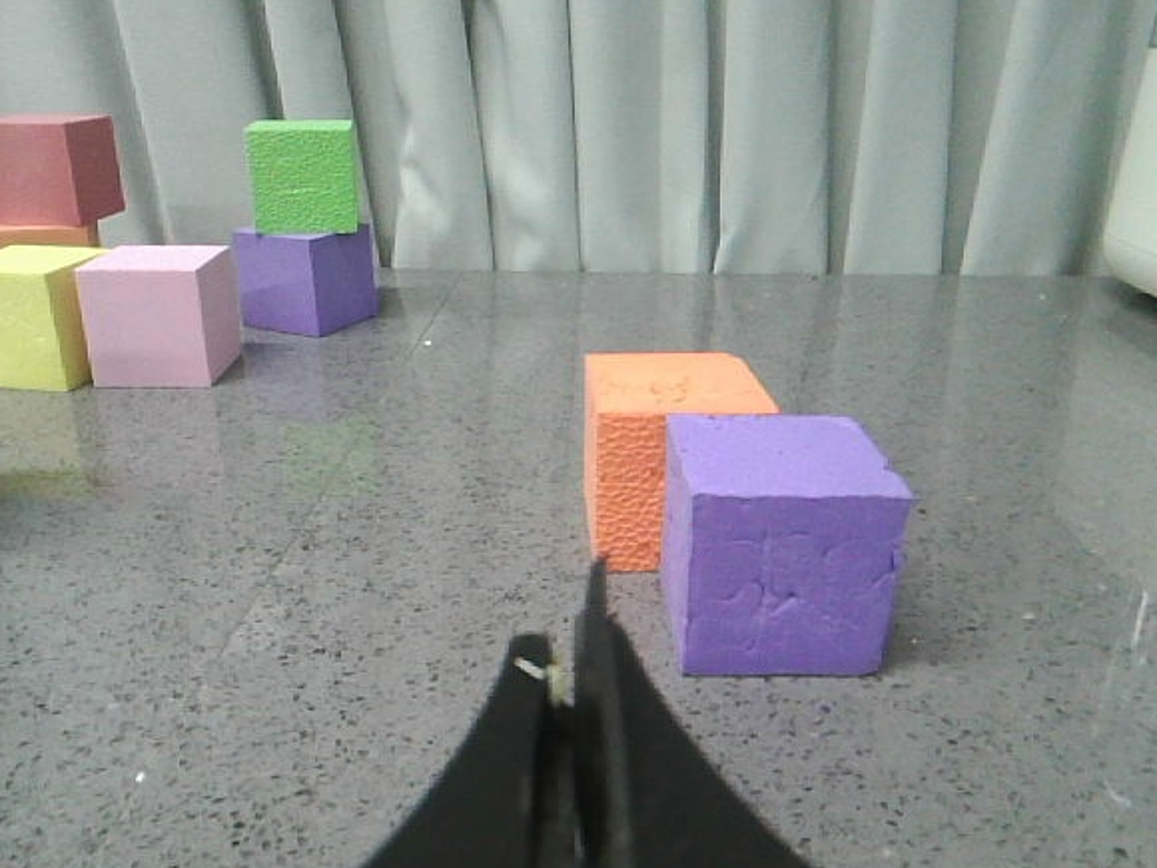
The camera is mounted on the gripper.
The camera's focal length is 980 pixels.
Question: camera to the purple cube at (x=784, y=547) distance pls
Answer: 268 mm

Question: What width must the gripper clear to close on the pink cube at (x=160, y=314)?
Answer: 80 mm

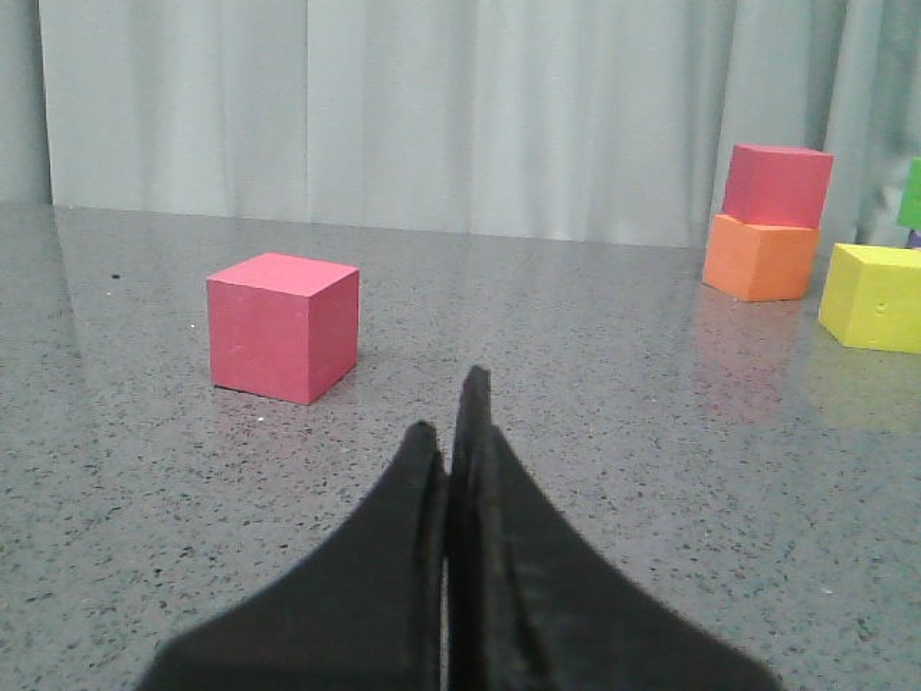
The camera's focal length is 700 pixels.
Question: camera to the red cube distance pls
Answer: 358 mm

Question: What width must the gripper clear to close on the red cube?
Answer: 80 mm

